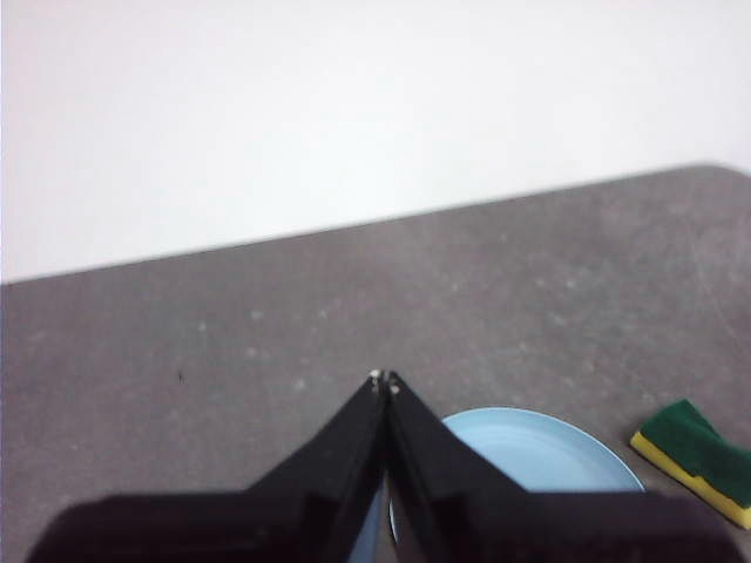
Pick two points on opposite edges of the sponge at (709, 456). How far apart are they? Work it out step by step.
Actual size ≈ 5.0 cm
Endpoints: (688, 486), (723, 438)
Apparent size = √((723 - 688)² + (486 - 438)²) = 59 px
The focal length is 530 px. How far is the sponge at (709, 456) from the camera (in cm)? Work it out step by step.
Depth = focal length × actual size / apparent size = 530 × 5.0 / 59 = 44.9 cm
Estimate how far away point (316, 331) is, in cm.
63.3
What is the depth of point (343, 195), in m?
0.836
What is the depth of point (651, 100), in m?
0.941
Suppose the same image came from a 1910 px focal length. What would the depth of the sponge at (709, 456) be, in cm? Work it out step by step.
Depth = focal length × actual size / apparent size = 1910 × 5.0 / 59 = 161.9 cm
